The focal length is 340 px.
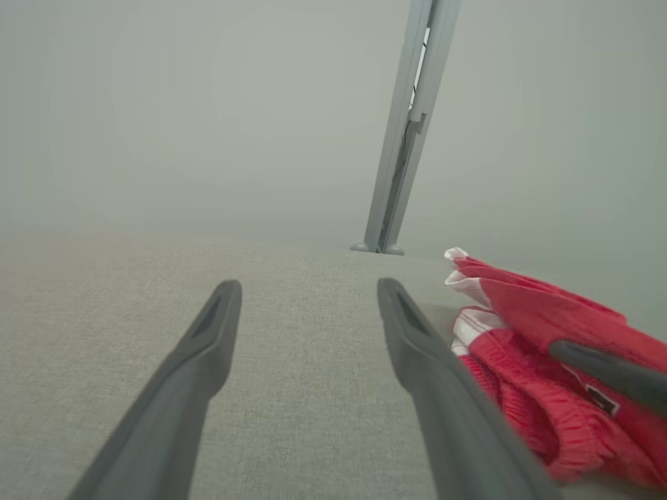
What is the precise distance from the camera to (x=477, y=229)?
2.369 ft

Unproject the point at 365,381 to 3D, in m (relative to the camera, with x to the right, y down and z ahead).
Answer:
(0.022, 0.091, 0.234)

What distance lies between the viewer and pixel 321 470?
0.178 metres

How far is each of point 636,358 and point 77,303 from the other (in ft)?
1.247

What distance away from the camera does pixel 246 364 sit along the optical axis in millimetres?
236

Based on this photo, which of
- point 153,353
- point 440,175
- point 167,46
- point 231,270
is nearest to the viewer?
point 153,353

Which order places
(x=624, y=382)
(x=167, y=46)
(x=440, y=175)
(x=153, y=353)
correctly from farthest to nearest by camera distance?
(x=440, y=175), (x=167, y=46), (x=153, y=353), (x=624, y=382)

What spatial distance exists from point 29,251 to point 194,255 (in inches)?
6.98

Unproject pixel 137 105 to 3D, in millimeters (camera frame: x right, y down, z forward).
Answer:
(-353, -262, 603)

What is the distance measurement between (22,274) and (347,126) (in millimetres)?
517

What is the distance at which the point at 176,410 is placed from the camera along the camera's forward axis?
0.060 meters

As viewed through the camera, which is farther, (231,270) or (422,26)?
(422,26)

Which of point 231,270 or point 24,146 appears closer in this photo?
point 231,270

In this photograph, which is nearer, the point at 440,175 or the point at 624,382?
the point at 624,382

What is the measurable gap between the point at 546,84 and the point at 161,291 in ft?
2.241

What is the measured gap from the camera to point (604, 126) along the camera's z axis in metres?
0.631

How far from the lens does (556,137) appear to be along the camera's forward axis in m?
0.641

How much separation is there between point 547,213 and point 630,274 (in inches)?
10.46

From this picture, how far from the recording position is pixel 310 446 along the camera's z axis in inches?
7.45

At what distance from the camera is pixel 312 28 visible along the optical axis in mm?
558

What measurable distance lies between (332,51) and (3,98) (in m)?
0.613

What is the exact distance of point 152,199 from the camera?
68.3 cm

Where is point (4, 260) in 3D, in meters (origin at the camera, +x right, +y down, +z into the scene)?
(-0.339, 0.011, 0.324)
